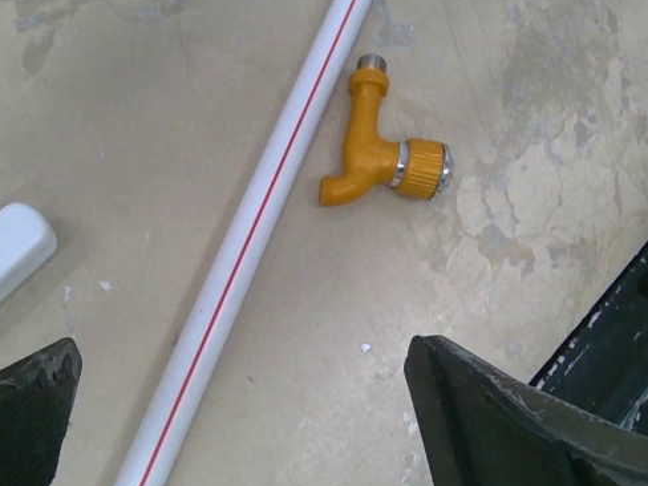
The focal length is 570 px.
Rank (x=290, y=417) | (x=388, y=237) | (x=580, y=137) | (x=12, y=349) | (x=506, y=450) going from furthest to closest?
(x=580, y=137), (x=388, y=237), (x=290, y=417), (x=12, y=349), (x=506, y=450)

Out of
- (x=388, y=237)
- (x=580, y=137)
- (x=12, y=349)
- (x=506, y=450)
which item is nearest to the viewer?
(x=506, y=450)

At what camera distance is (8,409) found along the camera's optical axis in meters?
0.10

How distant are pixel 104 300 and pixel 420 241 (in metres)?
0.21

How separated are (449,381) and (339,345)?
0.775ft

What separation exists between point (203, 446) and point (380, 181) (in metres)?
0.20

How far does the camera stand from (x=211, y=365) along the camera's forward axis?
312mm

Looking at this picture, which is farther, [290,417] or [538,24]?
[538,24]

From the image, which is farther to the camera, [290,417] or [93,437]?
[290,417]

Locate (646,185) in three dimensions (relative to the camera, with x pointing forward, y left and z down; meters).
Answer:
(0.465, -0.252, -0.045)

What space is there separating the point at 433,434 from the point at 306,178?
0.844ft

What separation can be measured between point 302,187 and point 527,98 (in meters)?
0.20

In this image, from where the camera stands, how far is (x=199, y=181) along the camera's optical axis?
35.4 cm

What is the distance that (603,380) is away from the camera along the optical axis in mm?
407

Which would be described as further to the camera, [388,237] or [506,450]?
[388,237]

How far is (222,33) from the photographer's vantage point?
38.1cm

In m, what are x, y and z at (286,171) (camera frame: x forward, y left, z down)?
(0.348, 0.024, -0.043)

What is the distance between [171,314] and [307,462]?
0.12 metres

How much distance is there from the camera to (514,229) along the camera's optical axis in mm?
418

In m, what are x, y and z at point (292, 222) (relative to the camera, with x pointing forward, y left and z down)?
(0.367, 0.021, -0.013)

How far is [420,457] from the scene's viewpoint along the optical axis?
0.36 meters

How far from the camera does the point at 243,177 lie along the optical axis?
0.36 metres

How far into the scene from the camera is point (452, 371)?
0.12 m
